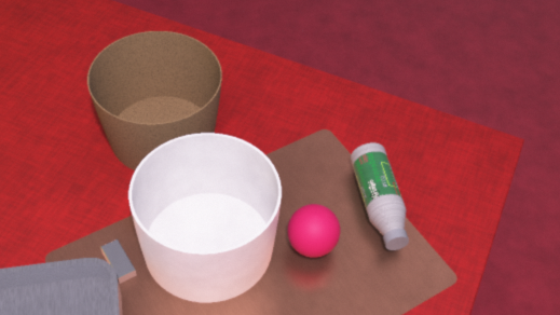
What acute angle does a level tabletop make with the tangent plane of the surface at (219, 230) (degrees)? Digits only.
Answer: 0
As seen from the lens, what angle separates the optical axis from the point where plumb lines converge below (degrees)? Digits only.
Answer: 40
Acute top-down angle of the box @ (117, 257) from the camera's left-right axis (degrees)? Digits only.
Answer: 58
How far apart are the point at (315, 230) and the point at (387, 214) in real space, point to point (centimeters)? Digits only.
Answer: 10.4
